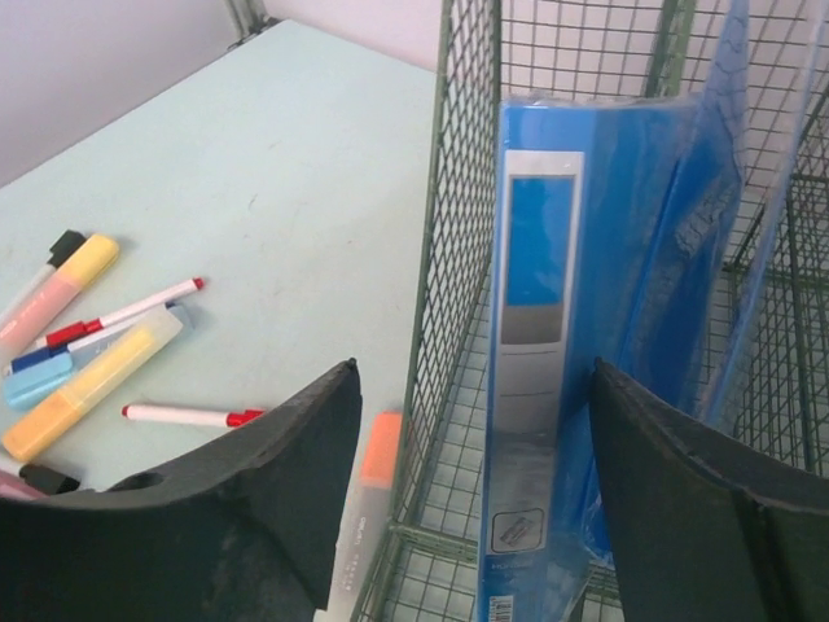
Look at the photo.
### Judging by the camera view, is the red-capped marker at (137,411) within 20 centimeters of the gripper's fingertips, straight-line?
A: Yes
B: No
B

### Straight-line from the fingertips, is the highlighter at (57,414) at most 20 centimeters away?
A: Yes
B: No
B

